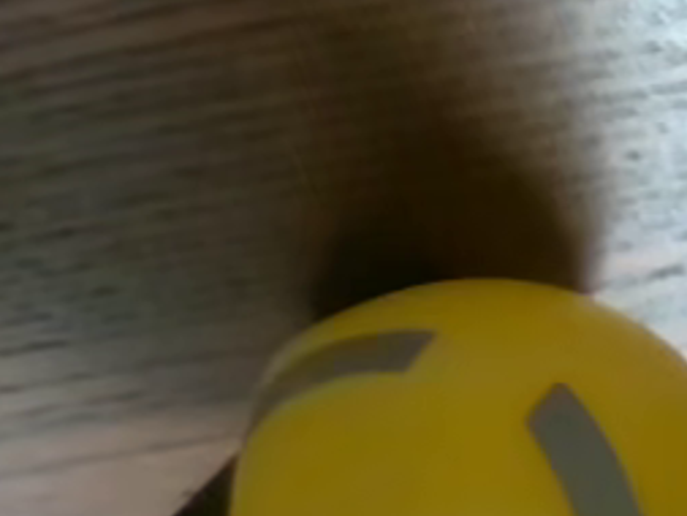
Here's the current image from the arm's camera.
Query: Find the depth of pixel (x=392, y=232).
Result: That's 8.9 cm.
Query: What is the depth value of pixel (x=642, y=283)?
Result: I'd say 10.2 cm.
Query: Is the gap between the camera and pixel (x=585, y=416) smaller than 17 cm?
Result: Yes.
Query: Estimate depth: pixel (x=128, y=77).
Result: Its depth is about 7.0 cm.
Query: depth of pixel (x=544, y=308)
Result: Estimated at 7.9 cm.
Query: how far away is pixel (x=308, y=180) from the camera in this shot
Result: 8.1 cm, roughly.
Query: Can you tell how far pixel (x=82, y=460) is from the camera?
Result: Close to 12.1 cm.
